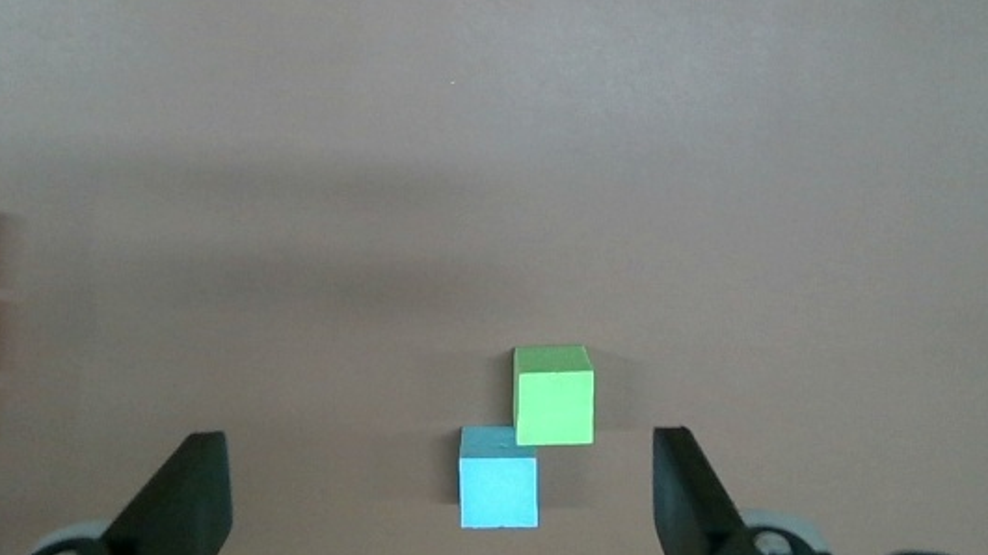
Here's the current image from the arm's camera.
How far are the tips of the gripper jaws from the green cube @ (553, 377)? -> The fingertips are 16.1 in from the green cube @ (553, 377).
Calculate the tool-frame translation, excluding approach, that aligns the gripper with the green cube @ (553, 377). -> Aligning the claw with the green cube @ (553, 377) in gripper coordinates takes 2.5 in right and 5.5 in down.
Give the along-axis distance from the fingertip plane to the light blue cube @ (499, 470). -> 15.0 in along the approach axis.
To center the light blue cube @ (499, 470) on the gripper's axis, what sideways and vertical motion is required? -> In the gripper's frame, pointing the fingers straight at the light blue cube @ (499, 470) calls for a shift of 0.9 in right and 8.6 in down.
